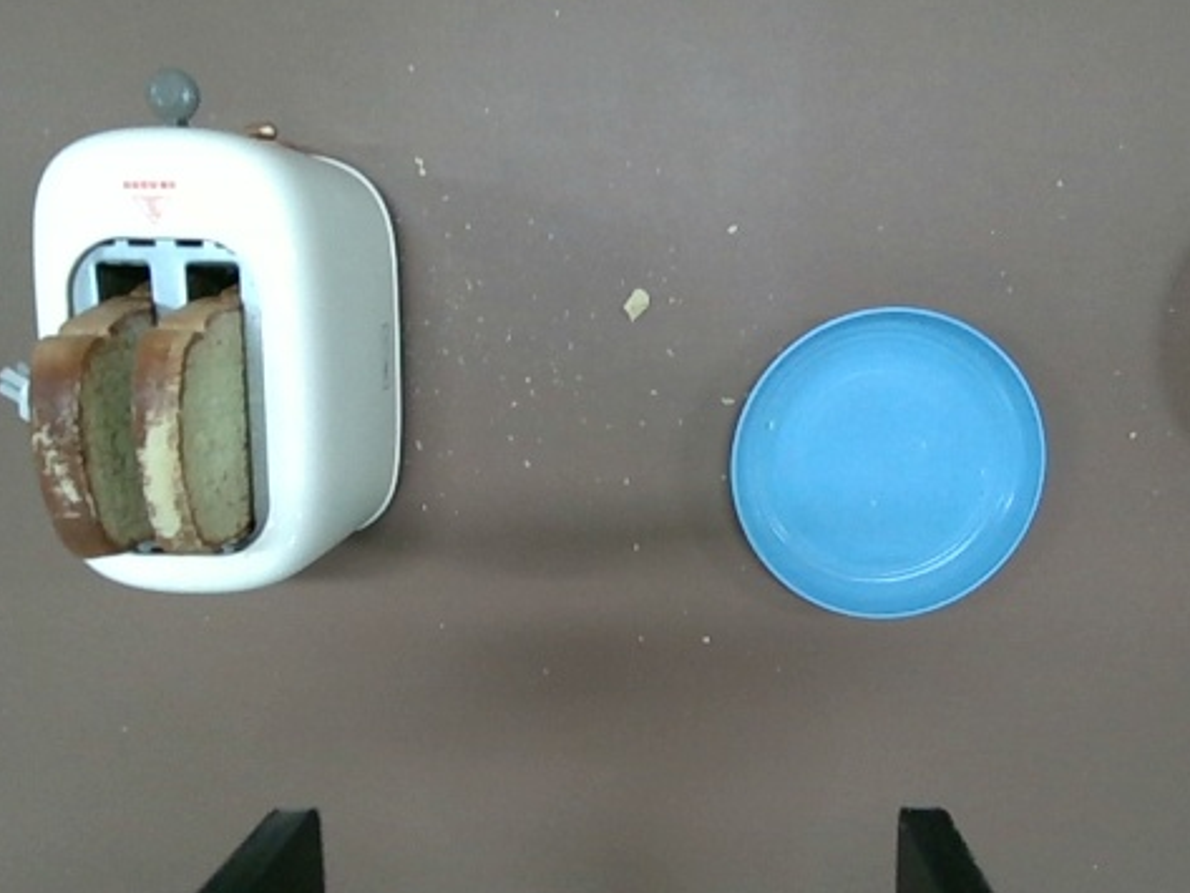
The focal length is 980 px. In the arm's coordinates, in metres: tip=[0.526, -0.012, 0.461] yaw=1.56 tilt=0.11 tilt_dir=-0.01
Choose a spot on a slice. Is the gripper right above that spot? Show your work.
Slice: pixel (194, 456)
Going straight down, the gripper lands at: (658, 411)
Gap right in the picture ~ -0.190 m
Gap up in the picture ~ 0.019 m, after correcting for the viewing angle (in raw pixels, the point is below the landing spot)
Picture right, in the arm's axes = (cos(yaw), sin(yaw)) = (cos(1.56), sin(1.56)) = (0.011, 1.000)
Picture up, in the arm's axes = (-sin(yaw), cos(yaw)) = (-1.000, 0.011)
Move = gap right * picture right + gap up * picture up = -0.190 * (0.011, 1.000) + 0.019 * (-1.000, 0.011) = (-0.021, -0.190) m
New position = tip + move = (0.526, -0.012) + (-0.021, -0.190) = (0.505, -0.202) m
Distance to move = sqrt((-0.021)**2 + (-0.190)**2) = 0.191 m
Lined up (within 0.02 m)? 0.191 >= 0.02, so no
